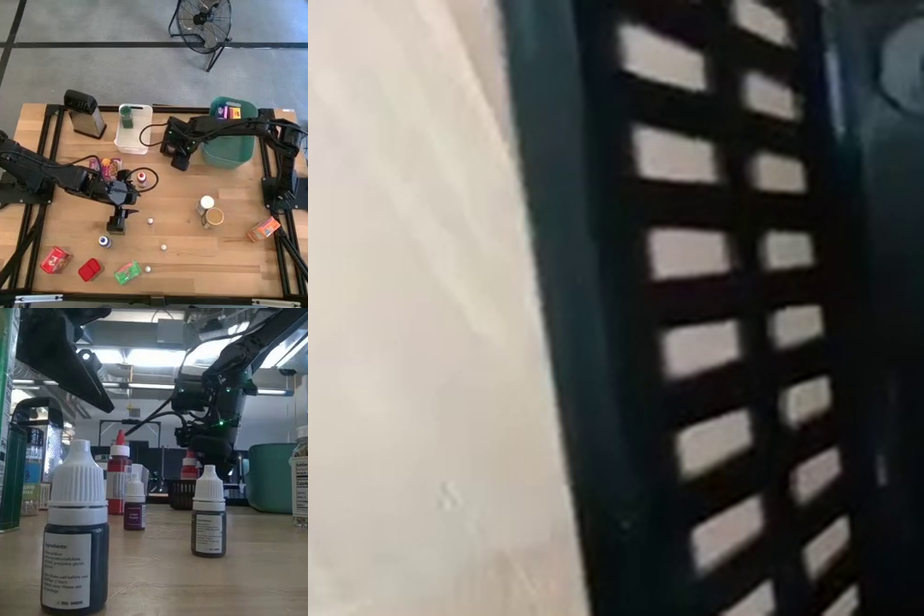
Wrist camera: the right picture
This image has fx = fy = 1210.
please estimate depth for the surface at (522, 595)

about 13.8 centimeters

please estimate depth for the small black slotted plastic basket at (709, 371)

about 9.3 centimeters

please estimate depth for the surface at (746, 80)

about 10.7 centimeters

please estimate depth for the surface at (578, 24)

about 8.1 centimeters

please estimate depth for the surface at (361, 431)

about 14.2 centimeters

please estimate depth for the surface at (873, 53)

about 12.3 centimeters

